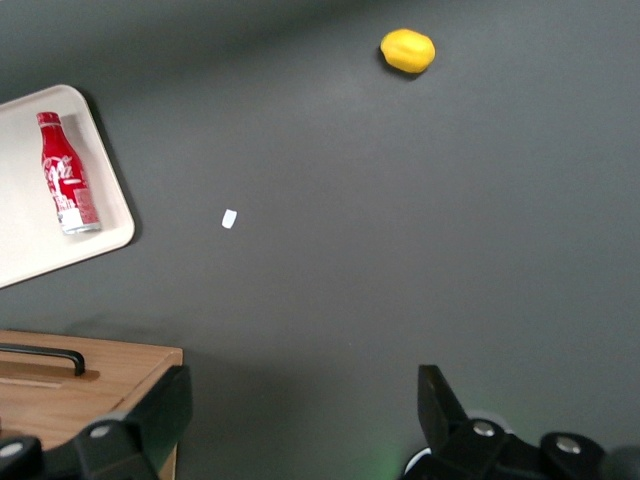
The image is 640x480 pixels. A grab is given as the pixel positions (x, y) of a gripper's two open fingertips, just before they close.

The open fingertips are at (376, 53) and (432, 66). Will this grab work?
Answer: Yes

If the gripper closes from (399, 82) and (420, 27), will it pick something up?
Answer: Yes

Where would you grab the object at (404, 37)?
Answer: [[404, 27], [409, 80]]

